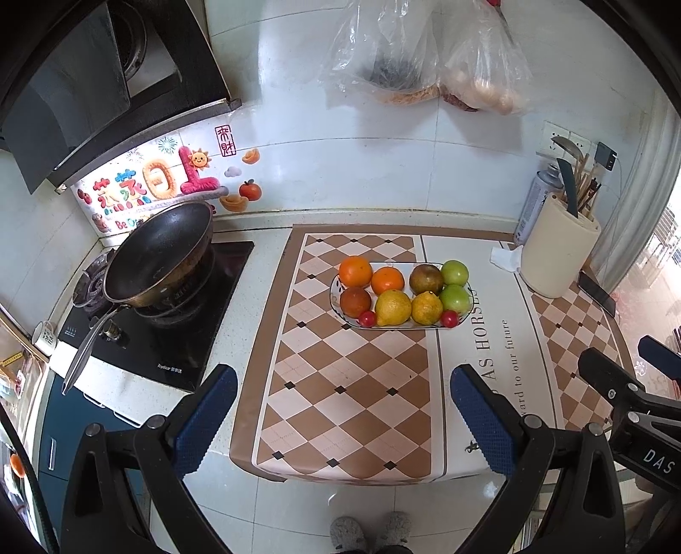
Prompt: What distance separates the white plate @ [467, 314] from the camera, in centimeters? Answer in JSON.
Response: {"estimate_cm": 43.7}

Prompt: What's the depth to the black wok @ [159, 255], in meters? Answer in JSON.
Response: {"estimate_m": 0.533}

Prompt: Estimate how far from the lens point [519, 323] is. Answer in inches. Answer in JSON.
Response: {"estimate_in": 17.3}

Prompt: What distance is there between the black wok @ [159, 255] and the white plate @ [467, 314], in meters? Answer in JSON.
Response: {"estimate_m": 0.704}

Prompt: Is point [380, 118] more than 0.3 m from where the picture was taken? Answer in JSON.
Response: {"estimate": true}

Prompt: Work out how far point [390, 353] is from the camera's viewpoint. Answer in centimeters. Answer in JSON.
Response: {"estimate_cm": 43.0}

